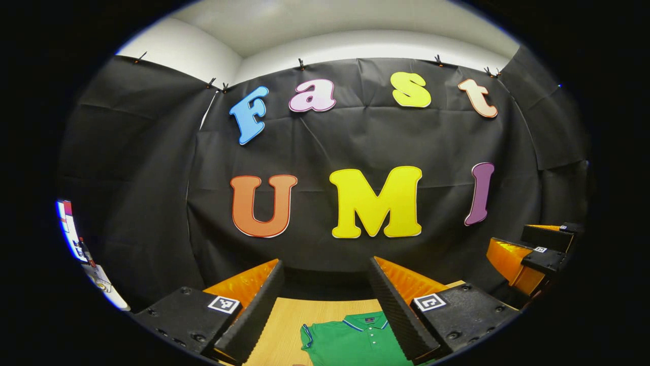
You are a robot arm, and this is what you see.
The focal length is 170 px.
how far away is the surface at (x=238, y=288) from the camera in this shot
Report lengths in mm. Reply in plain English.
Looks like 77mm.

